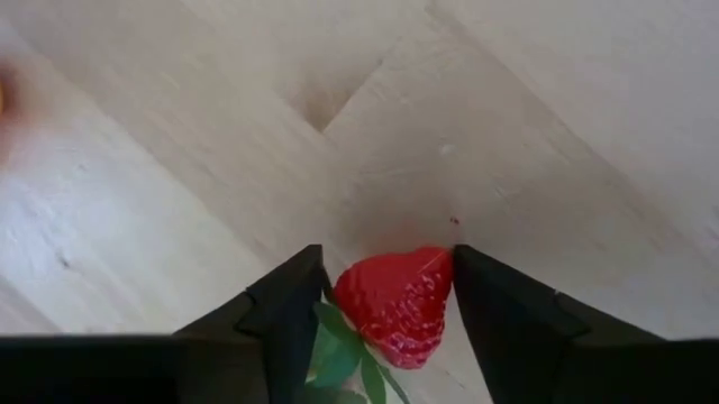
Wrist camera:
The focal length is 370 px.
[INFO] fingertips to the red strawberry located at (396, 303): 0.020 m
